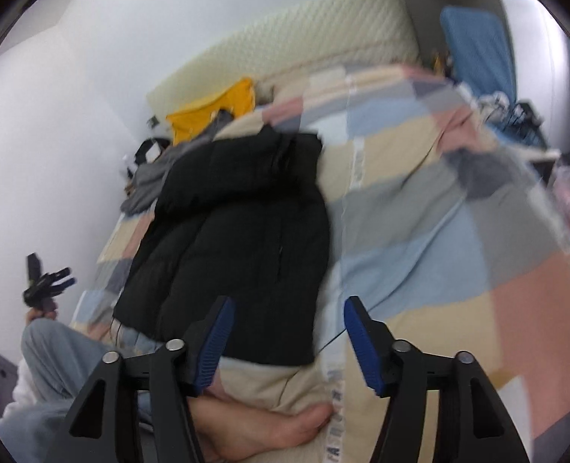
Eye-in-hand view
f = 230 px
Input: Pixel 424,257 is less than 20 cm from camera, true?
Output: No
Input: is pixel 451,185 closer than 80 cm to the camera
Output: Yes
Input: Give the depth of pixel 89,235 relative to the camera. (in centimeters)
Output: ~121.1 cm
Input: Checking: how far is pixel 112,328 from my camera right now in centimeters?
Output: ~49.9 cm
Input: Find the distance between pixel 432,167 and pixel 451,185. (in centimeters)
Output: ~6.2 cm
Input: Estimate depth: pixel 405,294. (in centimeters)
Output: ~27.4 cm
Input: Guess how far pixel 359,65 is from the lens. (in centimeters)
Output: ~84.7 cm
